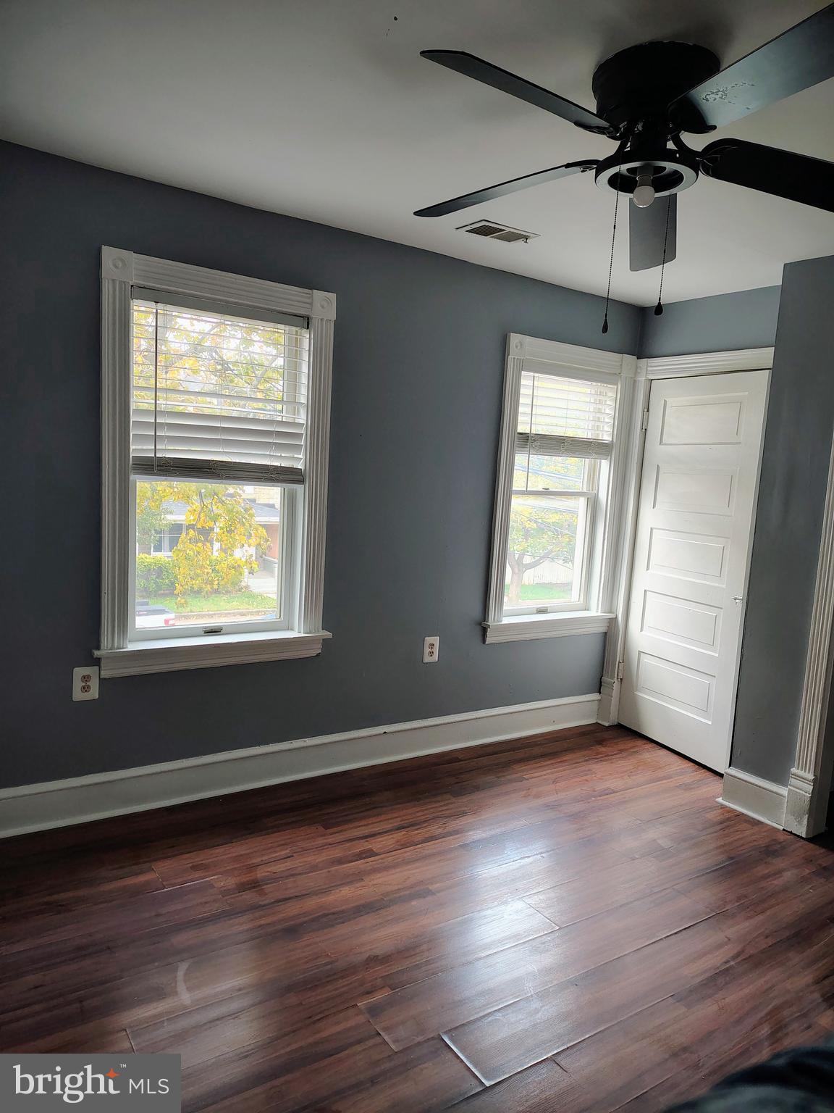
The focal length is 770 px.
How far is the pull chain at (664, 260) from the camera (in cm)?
207.8
